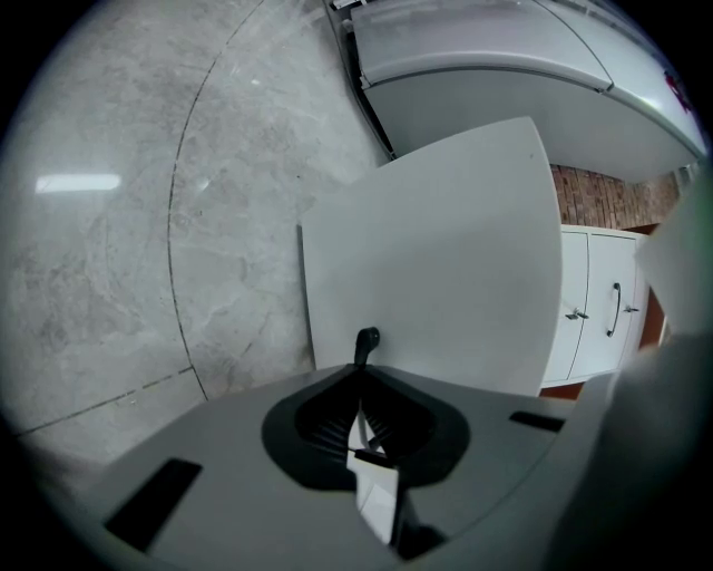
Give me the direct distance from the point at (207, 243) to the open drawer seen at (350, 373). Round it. Open drawer not visible
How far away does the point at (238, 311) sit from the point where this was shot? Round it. 11 cm
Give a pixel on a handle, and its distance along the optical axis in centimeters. (365, 342), 11 cm
